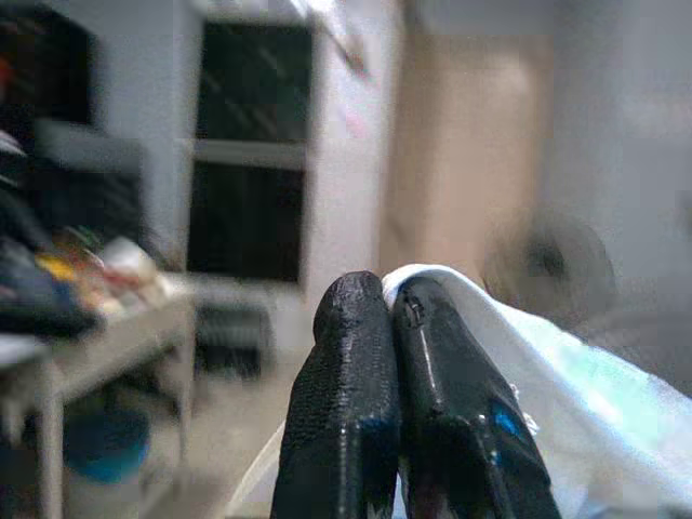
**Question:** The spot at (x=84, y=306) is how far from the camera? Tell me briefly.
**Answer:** The spot at (x=84, y=306) lies at roughly 94.9 cm from the camera.

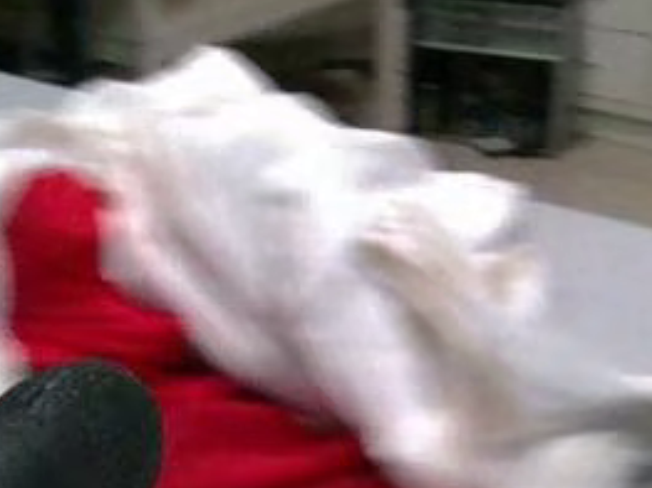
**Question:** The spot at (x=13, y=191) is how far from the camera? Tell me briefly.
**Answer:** The spot at (x=13, y=191) lies at roughly 31.8 cm from the camera.

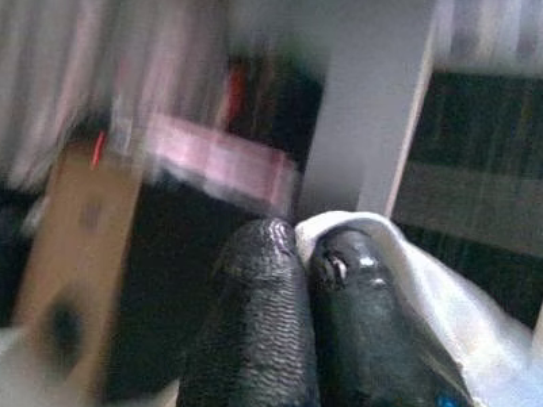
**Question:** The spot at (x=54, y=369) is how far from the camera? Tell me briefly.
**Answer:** The spot at (x=54, y=369) lies at roughly 88.5 cm from the camera.

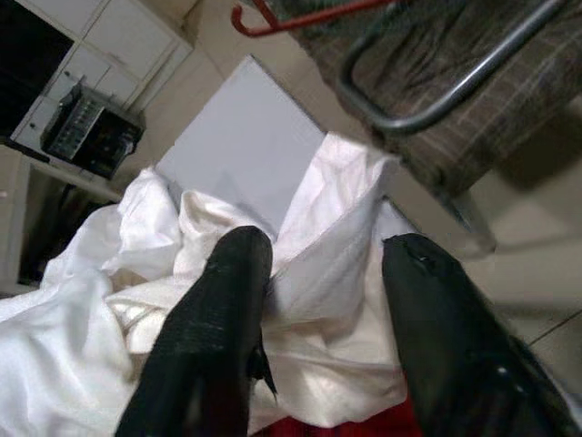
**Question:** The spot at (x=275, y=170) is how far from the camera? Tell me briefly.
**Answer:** The spot at (x=275, y=170) lies at roughly 21.9 cm from the camera.

